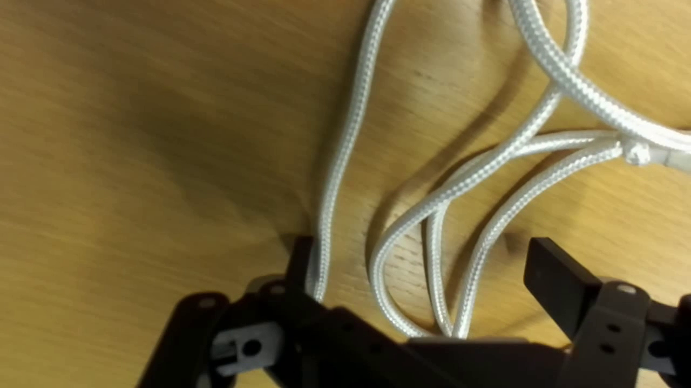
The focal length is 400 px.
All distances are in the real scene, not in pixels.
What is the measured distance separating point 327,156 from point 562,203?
0.319 ft

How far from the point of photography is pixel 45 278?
166 mm

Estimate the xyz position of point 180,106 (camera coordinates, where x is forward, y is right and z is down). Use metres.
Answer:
(0.139, -0.058, -0.031)

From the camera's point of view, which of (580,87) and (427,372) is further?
(580,87)

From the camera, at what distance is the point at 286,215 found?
158mm

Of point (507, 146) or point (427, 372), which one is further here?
point (507, 146)

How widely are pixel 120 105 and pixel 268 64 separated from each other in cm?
5.4

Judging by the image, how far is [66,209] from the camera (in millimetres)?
153

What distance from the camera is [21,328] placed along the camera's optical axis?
6.94 inches

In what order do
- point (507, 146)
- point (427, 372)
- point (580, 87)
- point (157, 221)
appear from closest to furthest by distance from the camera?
point (427, 372) → point (580, 87) → point (507, 146) → point (157, 221)

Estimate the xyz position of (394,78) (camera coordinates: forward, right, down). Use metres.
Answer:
(0.138, 0.017, -0.041)

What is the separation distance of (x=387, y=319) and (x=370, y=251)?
37 millimetres

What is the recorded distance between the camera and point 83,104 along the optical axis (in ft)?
0.449

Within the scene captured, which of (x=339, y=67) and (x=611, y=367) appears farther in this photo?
(x=339, y=67)

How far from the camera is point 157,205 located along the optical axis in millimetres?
154

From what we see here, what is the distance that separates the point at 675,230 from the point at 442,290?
0.102m

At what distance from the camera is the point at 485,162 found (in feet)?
0.453

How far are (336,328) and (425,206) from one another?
2.55 inches

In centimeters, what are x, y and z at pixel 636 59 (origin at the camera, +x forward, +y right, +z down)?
(13.9, 10.2, -4.8)

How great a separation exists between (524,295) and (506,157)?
0.247 ft

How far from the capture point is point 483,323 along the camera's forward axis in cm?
18.5

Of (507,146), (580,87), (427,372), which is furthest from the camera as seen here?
(507,146)

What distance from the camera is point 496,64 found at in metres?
0.138
